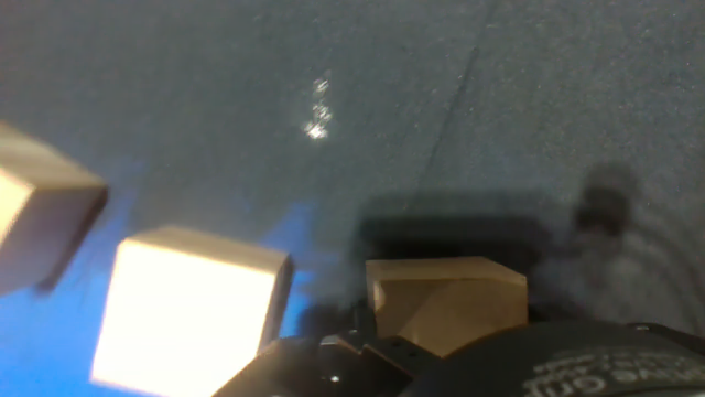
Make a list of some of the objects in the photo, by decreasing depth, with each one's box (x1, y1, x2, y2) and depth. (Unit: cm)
1. wooden block: [0, 122, 107, 294], 20.3 cm
2. wooden block: [91, 227, 293, 397], 19.8 cm
3. wooden block: [367, 257, 528, 356], 18.1 cm

